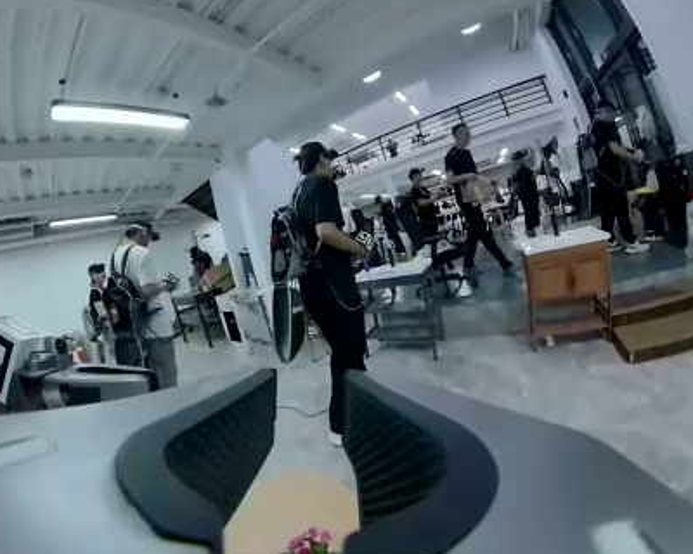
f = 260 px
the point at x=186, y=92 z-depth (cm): 183
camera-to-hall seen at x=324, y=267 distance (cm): 134
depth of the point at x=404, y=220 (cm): 286
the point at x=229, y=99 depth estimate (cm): 222
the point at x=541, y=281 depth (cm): 168
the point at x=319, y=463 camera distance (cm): 137
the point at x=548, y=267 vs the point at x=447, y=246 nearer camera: point at x=548, y=267
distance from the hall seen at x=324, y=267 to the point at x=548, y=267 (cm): 154
